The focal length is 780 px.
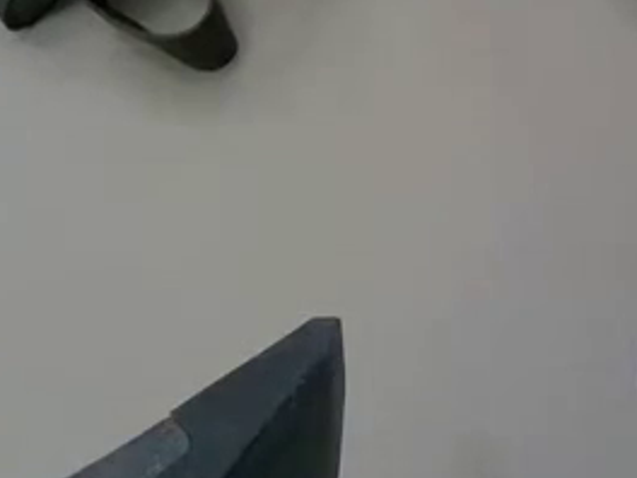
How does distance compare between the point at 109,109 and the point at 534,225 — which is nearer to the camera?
the point at 534,225

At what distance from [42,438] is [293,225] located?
0.252ft

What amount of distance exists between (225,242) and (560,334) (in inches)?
3.43

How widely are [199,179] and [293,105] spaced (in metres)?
0.033

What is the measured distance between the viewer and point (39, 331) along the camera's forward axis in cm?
20.3

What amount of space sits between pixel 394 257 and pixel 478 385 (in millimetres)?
38

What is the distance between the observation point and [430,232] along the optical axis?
0.198 m

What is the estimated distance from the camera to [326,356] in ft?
0.305

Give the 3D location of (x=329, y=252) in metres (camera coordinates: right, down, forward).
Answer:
(0.003, 0.003, 0.200)

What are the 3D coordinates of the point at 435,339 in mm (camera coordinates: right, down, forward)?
(29, 24, 187)

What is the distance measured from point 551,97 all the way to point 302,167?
7.1 centimetres

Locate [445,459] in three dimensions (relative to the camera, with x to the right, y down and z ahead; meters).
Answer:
(0.029, 0.050, 0.176)

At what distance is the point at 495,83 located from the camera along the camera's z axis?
0.697 feet

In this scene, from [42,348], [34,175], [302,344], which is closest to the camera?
[302,344]

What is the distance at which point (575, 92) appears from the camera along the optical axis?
0.682 feet

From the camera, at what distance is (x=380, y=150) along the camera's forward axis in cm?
20.9

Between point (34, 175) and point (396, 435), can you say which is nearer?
point (396, 435)

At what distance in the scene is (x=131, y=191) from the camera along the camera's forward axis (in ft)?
0.705

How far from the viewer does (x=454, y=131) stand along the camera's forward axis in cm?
20.8

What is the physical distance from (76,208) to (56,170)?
0.045 ft

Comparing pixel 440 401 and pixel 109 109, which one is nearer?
pixel 440 401

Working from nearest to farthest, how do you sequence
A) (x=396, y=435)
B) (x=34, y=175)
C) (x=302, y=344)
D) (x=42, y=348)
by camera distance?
(x=302, y=344)
(x=396, y=435)
(x=42, y=348)
(x=34, y=175)

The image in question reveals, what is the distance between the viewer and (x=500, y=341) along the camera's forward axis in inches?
7.26
